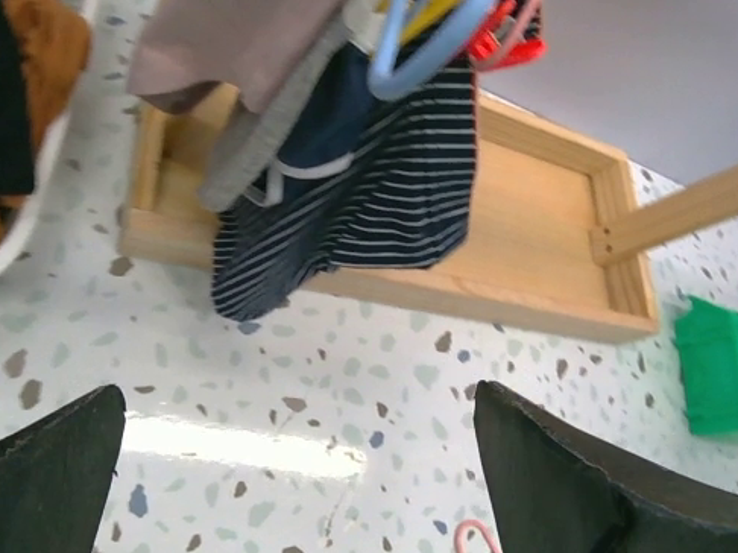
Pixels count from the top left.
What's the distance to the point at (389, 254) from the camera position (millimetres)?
It's about 310 mm away.
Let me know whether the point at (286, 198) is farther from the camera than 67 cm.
no
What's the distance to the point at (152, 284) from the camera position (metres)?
0.45 m.
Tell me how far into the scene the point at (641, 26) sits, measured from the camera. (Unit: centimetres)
The depth is 65 cm.
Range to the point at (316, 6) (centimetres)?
I'd estimate 21 cm.
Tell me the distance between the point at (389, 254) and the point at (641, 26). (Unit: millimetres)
About 513 mm.
